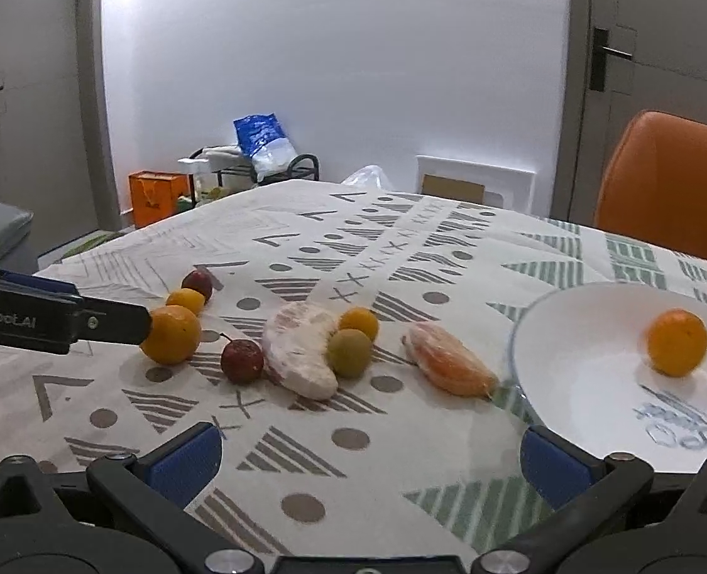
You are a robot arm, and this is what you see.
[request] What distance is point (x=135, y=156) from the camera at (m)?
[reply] approximately 2.59 meters
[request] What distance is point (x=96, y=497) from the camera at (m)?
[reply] approximately 0.07 meters
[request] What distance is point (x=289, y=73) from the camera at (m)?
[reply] approximately 1.91 meters
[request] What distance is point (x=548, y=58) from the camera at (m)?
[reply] approximately 1.40 meters
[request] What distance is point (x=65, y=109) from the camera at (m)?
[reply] approximately 2.21 meters
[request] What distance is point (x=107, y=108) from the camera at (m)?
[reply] approximately 2.35 meters
